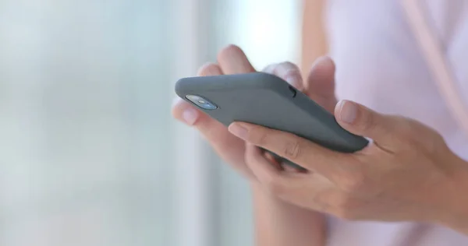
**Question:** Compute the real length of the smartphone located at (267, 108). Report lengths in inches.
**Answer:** Approximately 5.3 in.

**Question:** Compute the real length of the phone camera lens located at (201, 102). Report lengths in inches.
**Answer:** Approximately 0.9 in.

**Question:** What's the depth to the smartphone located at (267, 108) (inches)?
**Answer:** Approximately 19.5 in.

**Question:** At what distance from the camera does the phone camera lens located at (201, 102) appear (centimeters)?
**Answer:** Approximately 50.8 cm.

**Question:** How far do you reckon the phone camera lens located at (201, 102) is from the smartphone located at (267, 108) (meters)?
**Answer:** Approximately 0.048 m.

